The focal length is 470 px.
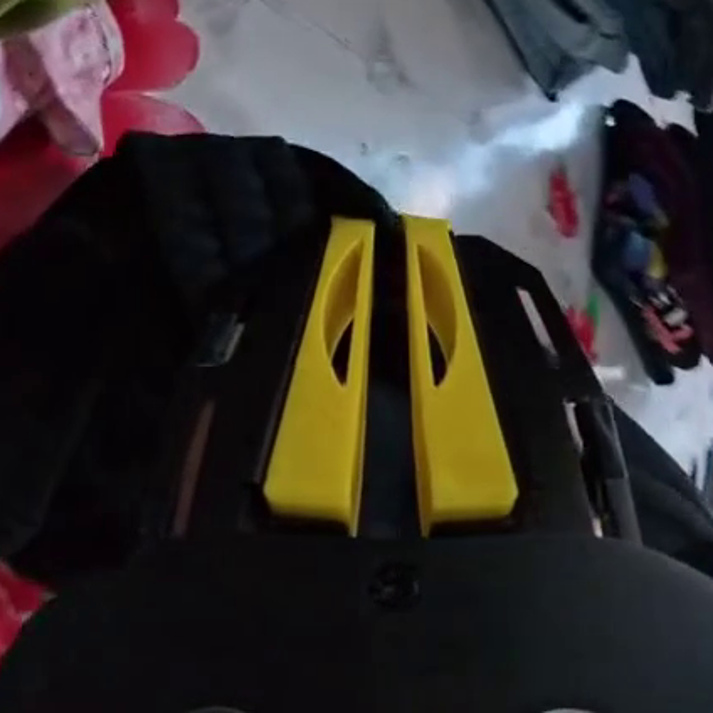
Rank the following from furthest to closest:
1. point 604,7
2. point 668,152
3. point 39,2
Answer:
point 668,152 → point 604,7 → point 39,2

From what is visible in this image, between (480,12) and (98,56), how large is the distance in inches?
15.28

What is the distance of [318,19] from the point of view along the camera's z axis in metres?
0.25

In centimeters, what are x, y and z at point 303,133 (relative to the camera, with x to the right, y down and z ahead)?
(-3.3, -12.7, 25.3)

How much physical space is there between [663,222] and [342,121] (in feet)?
1.48

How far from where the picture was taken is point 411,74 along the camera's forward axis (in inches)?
12.14

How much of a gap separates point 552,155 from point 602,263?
0.16m

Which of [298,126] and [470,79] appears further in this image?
[470,79]

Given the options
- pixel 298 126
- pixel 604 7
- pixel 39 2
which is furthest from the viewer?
pixel 604 7

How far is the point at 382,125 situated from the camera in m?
0.29

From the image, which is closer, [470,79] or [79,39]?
[79,39]

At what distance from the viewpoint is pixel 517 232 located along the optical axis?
42.6 cm

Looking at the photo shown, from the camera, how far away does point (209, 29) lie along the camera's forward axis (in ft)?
0.67

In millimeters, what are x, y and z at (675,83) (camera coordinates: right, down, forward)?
(341, -269, 367)

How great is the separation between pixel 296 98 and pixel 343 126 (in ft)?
0.13

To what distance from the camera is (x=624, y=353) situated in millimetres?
664

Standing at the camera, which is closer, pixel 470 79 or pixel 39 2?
pixel 39 2

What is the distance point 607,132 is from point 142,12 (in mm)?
676

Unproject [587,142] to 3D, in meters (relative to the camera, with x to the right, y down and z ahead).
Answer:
(0.322, -0.282, 0.552)

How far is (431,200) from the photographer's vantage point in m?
0.34

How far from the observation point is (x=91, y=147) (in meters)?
0.16

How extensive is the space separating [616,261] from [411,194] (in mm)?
355

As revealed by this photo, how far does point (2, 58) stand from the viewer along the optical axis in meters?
0.11
